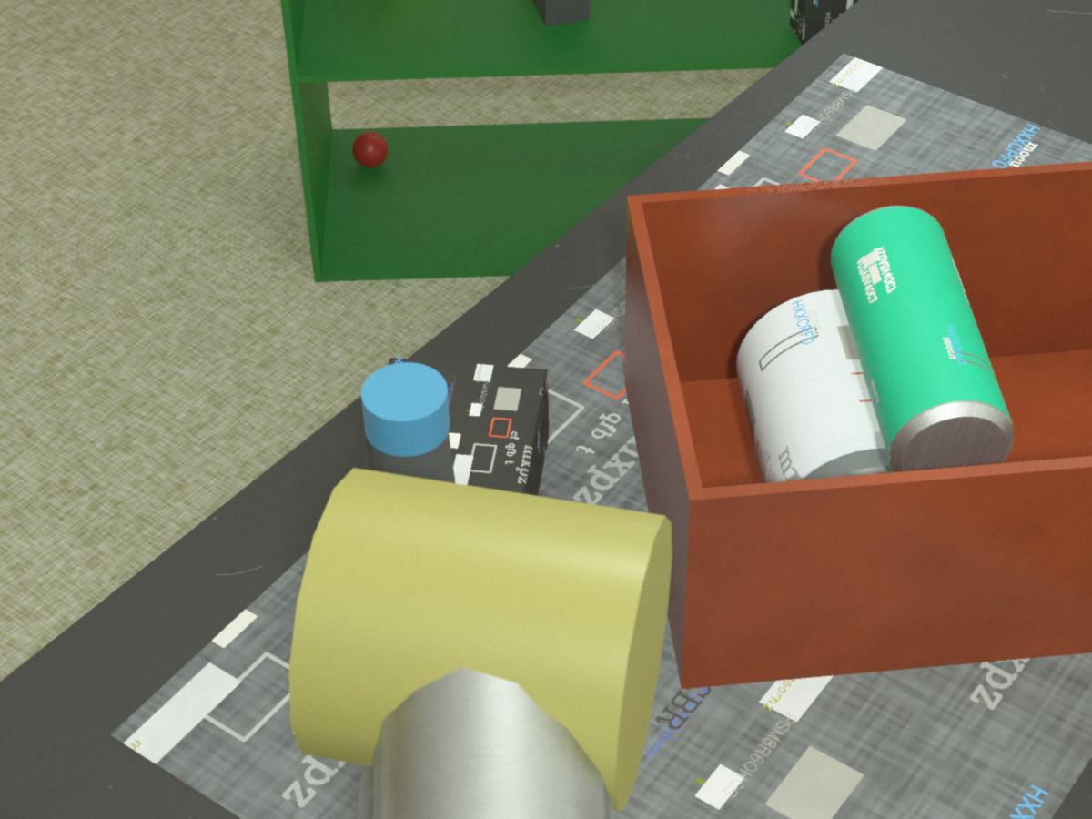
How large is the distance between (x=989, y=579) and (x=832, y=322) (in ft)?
0.480

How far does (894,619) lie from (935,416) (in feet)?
0.327

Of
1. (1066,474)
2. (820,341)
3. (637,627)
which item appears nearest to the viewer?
(637,627)

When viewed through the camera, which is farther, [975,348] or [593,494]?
[593,494]

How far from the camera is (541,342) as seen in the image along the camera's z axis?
1090mm

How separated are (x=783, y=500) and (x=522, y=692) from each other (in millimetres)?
326

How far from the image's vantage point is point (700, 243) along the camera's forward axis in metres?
1.001

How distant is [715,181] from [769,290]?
0.581 ft

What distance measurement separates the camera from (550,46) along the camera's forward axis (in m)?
2.184

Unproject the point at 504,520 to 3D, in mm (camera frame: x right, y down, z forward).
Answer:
(-11, 29, 558)

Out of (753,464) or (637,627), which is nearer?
(637,627)

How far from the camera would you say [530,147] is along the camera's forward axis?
8.219ft

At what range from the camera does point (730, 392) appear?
105.6cm

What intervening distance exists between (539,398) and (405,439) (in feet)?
0.904

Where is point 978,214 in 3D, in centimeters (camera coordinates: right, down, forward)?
(20.8, -9.4, 100.5)

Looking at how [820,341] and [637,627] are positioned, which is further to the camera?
[820,341]

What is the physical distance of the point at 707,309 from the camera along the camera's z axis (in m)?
1.030

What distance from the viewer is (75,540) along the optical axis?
2.063m

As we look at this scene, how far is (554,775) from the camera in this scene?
52.9 cm

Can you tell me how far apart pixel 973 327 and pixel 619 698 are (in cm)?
41.7

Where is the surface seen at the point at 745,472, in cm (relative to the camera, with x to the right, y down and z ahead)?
(9.7, 3.1, 101.5)

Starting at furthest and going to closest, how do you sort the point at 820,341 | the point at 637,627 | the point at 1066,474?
the point at 820,341 > the point at 1066,474 > the point at 637,627

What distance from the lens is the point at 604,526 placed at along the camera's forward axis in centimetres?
55.7
